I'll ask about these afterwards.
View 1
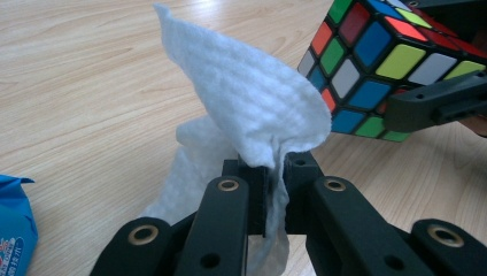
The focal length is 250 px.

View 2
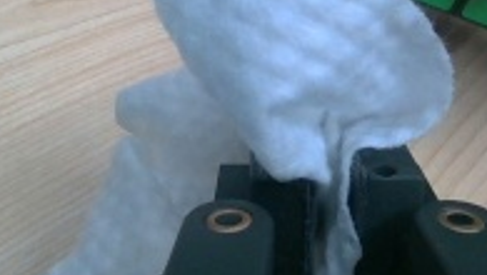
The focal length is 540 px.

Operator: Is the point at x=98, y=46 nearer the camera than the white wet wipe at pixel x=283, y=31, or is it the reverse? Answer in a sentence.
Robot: The white wet wipe at pixel x=283, y=31 is nearer the lens.
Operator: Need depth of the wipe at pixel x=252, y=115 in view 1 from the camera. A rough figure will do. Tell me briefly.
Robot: 0.08 m or so.
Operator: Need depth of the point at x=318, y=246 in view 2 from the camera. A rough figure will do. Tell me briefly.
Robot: Depth: 0.09 m.
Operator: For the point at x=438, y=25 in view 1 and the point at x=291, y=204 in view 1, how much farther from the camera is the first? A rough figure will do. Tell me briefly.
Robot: by 0.04 m
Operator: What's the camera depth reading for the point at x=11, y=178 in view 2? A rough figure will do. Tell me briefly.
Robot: Roughly 0.16 m from the viewpoint.
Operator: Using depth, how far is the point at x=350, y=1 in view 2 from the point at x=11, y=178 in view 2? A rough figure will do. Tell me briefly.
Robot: Around 0.12 m.
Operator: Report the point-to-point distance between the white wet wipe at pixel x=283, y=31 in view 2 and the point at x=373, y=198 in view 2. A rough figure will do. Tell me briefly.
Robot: Just about 0.03 m.
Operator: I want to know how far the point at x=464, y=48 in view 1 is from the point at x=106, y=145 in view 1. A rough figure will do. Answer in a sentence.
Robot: I get 0.20 m.
